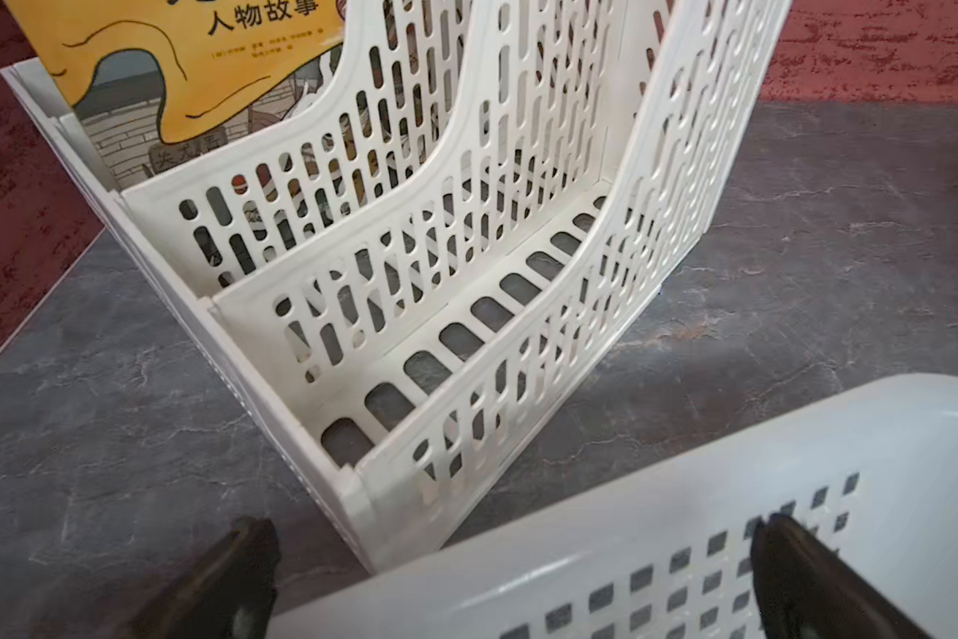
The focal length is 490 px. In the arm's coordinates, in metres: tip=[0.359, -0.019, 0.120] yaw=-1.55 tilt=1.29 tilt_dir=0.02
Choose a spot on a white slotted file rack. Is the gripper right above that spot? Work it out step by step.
White slotted file rack: pixel (502, 252)
Going straight down, the gripper lands at: (514, 546)
Offset right in the image ≈ -0.006 m
Offset up in the image ≈ 0.182 m
Image right, in the arm's axes = (cos(yaw), sin(yaw)) = (cos(-1.55), sin(-1.55)) = (0.021, -1.000)
Image up, in the arm's axes = (-sin(yaw), cos(yaw)) = (1.000, 0.021)
Move = offset right * image right + offset up * image up = -0.006 * (0.021, -1.000) + 0.182 * (1.000, 0.021) = (0.182, 0.010) m
Goal = tip + move = (0.359, -0.019) + (0.182, 0.010) = (0.541, -0.009) m
Distance to move = sqrt(0.182^2 + 0.010^2) = 0.182 m
Lined up (within 0.02 m)? 0.182 >= 0.02, so no
